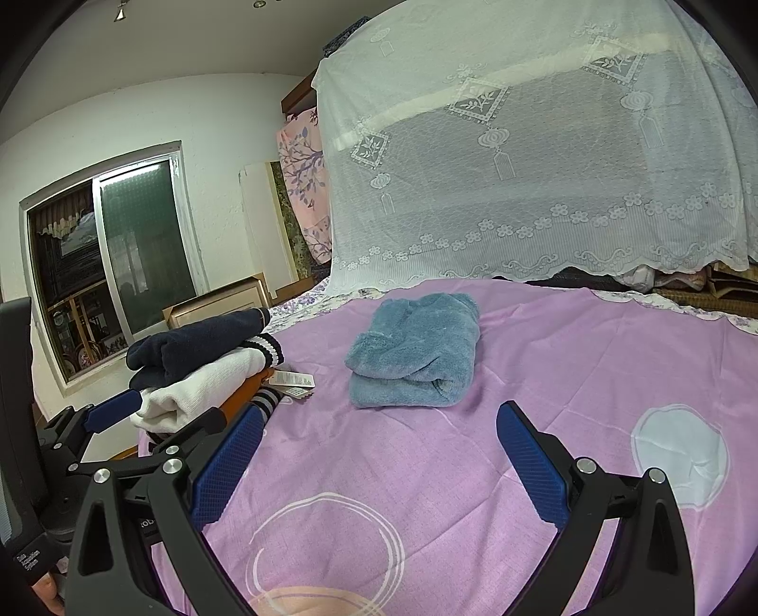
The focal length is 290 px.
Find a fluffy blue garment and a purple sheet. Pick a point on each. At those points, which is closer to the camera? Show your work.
Fluffy blue garment: pixel (414, 356), depth ≈ 36.3 cm
Purple sheet: pixel (391, 512), depth ≈ 23.8 cm
Comparison: 23.8 < 36.3
Closer to the camera: purple sheet
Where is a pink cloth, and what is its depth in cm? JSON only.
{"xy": [301, 155], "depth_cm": 144.3}
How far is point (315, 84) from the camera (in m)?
1.068
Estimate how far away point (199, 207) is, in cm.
137.9
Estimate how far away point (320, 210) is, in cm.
152.9
